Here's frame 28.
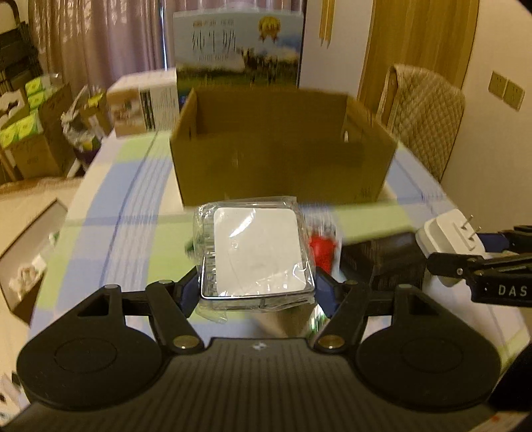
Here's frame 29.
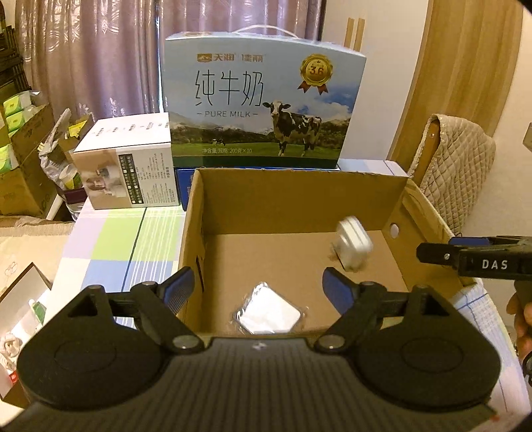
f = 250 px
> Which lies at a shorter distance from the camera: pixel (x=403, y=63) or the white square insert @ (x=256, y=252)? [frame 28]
the white square insert @ (x=256, y=252)
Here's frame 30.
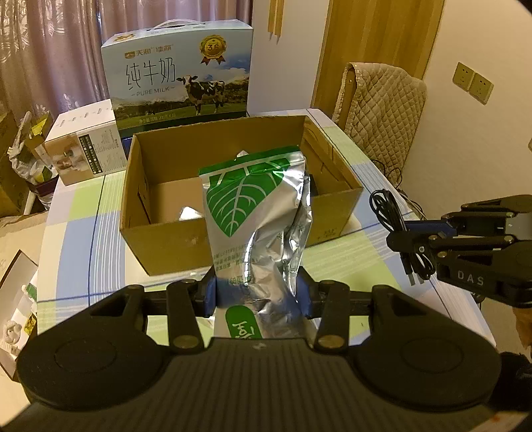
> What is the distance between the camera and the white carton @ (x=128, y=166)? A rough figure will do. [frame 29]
14 inches
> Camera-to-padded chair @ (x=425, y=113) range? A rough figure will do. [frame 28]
27 inches
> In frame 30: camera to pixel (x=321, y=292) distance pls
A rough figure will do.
4 inches
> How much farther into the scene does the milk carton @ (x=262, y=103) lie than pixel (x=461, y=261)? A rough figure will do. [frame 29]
7 inches
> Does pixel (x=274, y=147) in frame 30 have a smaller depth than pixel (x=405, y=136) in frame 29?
yes
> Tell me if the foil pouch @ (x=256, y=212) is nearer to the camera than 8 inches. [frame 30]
yes
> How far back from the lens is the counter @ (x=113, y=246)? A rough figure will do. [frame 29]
14 inches
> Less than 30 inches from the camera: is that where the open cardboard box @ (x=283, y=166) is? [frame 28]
yes
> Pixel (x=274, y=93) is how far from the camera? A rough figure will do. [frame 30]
40 inches
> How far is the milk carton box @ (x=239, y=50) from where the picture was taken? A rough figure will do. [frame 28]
17 inches
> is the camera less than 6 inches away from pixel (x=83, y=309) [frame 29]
yes
